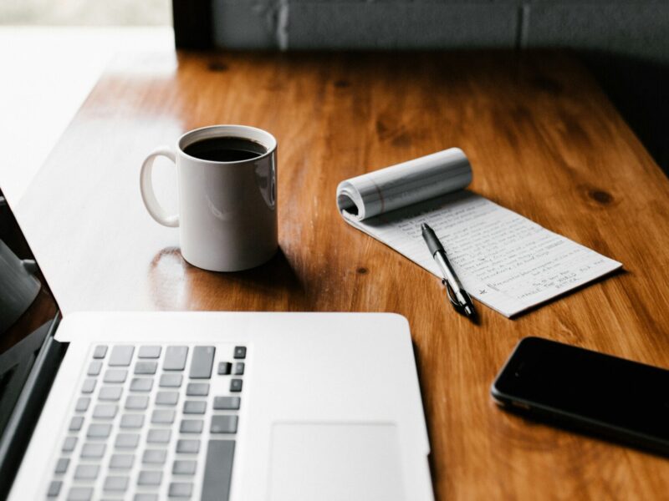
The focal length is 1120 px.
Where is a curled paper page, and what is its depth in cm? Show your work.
Pixel: (404, 184)
Endpoints: (337, 204), (469, 164)
Span in the image = √((469 - 337)² + (204 - 164)²) = 138 px
Real span ≈ 11.5 cm
Depth = focal length × real span / span in the image = 1120 × 11.5 / 138 = 93.3 cm
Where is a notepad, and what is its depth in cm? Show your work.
Pixel: (467, 233)
Endpoints: (344, 180), (585, 283)
Span in the image = √((585 - 344)² + (283 - 180)²) = 262 px
Real span ≈ 20.9 cm
Depth = focal length × real span / span in the image = 1120 × 20.9 / 262 = 89.3 cm
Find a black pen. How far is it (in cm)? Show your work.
Pixel: (448, 275)
Endpoints: (423, 223), (472, 319)
Span in the image = √((472 - 423)² + (319 - 223)²) = 108 px
Real span ≈ 7.8 cm
Depth = focal length × real span / span in the image = 1120 × 7.8 / 108 = 80.9 cm
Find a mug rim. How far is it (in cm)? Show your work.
Pixel: (231, 134)
Endpoints: (176, 141), (276, 140)
Span in the image = √((276 - 176)² + (141 - 140)²) = 100 px
Real span ≈ 7.3 cm
Depth = focal length × real span / span in the image = 1120 × 7.3 / 100 = 81.8 cm
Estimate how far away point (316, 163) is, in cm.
101.0
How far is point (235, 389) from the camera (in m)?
0.701
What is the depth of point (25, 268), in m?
0.728
